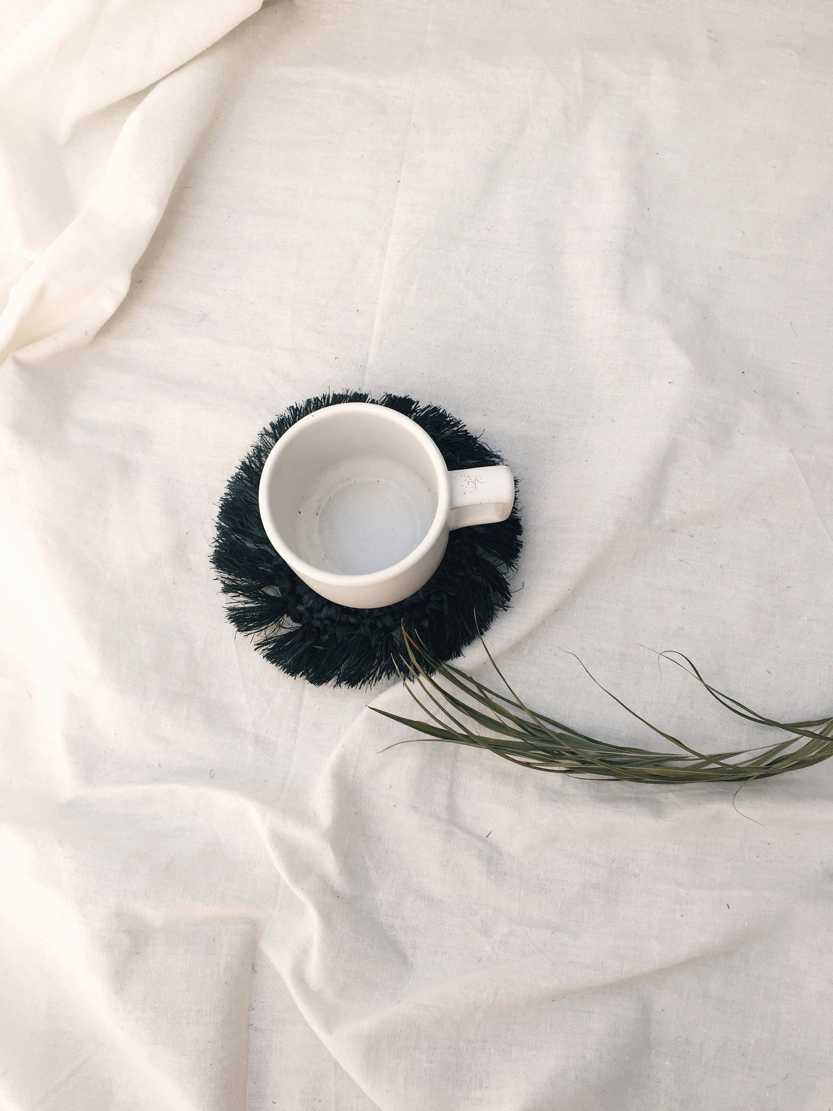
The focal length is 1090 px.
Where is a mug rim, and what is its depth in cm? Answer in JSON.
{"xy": [369, 575], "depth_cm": 44.9}
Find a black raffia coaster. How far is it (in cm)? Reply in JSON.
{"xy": [342, 626], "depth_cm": 49.8}
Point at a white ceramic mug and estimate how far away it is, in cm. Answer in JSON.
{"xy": [370, 502], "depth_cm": 51.7}
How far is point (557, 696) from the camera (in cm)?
52.1
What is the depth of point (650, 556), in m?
0.535
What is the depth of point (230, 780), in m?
0.518
